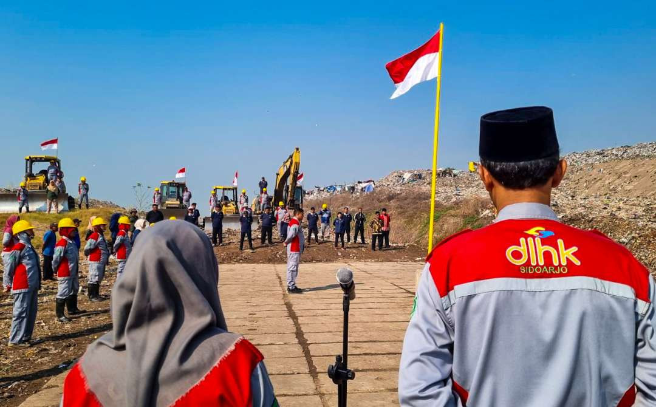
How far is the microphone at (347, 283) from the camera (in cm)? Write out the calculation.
Edge pixels: (344, 266), (349, 300)
Physical size across the view ≈ 19.5 cm
Size in pixels = √((349 − 344)² + (300 − 266)²) = 34 px
Focal length ≈ 520 px
Distance from the camera = focal length × physical size / size in pixels = 520 × 19.5 / 34 = 298.2 cm
